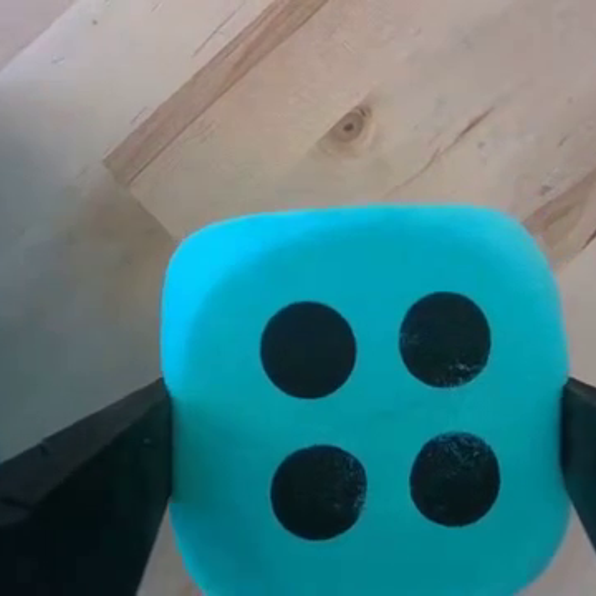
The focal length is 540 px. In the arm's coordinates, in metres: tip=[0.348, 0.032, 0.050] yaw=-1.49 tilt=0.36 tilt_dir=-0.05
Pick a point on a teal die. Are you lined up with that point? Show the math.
Teal die: at (363, 398)
Spot straight below the gripper: (368, 395)
Gap right in the picture ≈ -0.003 m
Gap up in the picture ≈ 0.001 m
Picture right, in the arm's axes = (cos(yaw), sin(yaw)) = (cos(-1.49), sin(-1.49)) = (0.081, -0.997)
Picture up, in the arm's axes = (-sin(yaw), cos(yaw)) = (0.997, 0.081)
Move = gap right × picture right + gap up × picture up = -0.003 × (0.081, -0.997) + 0.001 × (0.997, 0.081) = (0.001, 0.003) m
Goal = tip + move = (0.348, 0.032) + (0.001, 0.003) = (0.349, 0.035) m
Length of the move = √(0.001² + 0.003²) = 0.003 m
Lined up (within 0.02 m)? 0.003 < 0.02, so yes
